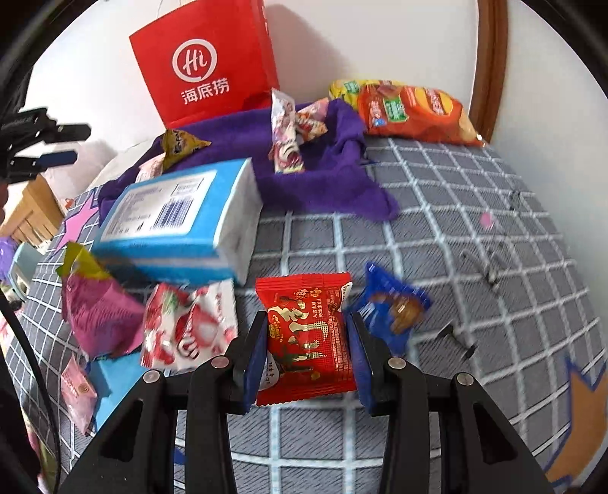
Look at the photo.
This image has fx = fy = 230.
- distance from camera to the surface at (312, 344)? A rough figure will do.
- 10 centimetres
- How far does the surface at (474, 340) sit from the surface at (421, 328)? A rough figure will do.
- 4 centimetres
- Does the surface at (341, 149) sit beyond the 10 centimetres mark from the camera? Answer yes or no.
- yes
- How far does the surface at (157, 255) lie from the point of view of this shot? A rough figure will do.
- 14 centimetres
